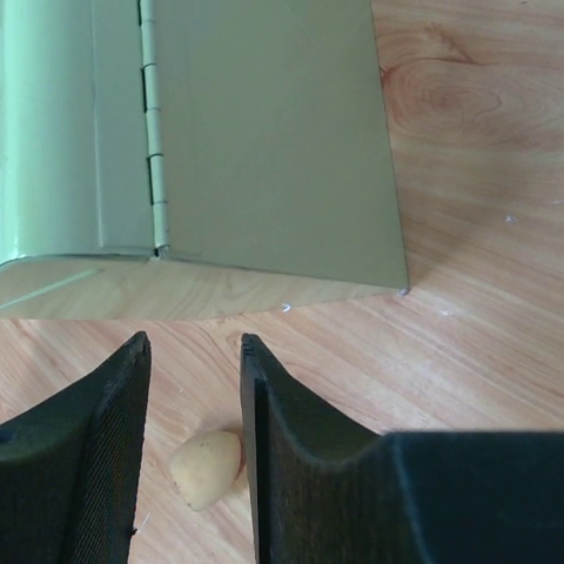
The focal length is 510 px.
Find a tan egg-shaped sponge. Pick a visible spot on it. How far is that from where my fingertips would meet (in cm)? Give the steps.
Where the fingertips would meet: at (197, 345), depth ≈ 14.9 cm
Tan egg-shaped sponge: at (206, 469), depth ≈ 29.3 cm
Forward = object depth − fingertip depth = 29.3 − 14.9 = 14.4 cm
Right of the fingertips ≈ -0.1 cm
Down from the fingertips ≈ 9.1 cm
Total distance = √(forward² + right² + down²) = √(14.4² + (-0.1)² + 9.1²) = 17.0 cm
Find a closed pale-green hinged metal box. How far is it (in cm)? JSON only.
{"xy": [253, 131], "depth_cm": 16.3}
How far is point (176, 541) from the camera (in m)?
0.347
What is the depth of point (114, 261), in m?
0.123
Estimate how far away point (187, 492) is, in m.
0.294
